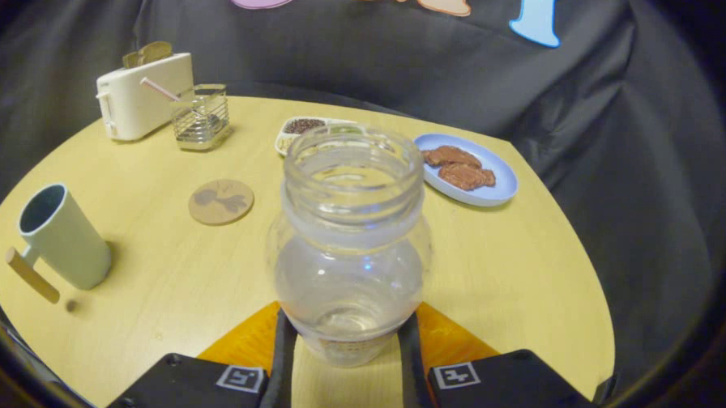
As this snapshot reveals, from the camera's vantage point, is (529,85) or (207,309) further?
(529,85)

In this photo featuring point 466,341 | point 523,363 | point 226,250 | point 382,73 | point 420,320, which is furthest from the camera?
point 382,73

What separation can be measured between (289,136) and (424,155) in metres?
0.23

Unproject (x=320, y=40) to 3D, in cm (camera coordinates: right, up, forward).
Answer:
(-11.2, 52.0, 59.5)

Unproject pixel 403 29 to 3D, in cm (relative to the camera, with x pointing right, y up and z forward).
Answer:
(11.1, 50.9, 53.3)

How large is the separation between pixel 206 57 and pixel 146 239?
818 millimetres

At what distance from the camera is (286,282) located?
0.283 ft

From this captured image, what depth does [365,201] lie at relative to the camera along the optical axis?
0.218ft

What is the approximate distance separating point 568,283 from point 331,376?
0.33m

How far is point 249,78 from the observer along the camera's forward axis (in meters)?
0.71

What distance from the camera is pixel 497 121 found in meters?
0.64

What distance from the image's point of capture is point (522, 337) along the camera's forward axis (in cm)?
21.1

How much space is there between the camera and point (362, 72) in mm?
647

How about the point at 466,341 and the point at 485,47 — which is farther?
the point at 485,47

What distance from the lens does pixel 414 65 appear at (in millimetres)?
601

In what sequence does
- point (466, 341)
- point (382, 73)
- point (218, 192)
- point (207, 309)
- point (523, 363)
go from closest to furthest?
1. point (523, 363)
2. point (466, 341)
3. point (207, 309)
4. point (218, 192)
5. point (382, 73)

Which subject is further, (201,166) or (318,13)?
(318,13)

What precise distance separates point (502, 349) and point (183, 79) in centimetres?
77.1

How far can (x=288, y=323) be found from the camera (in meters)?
0.12

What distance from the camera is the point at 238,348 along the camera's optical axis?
0.281 ft

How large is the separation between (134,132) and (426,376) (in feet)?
1.94

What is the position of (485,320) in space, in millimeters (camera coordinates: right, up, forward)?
(127, -137, 228)

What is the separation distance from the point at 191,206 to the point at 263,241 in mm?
114
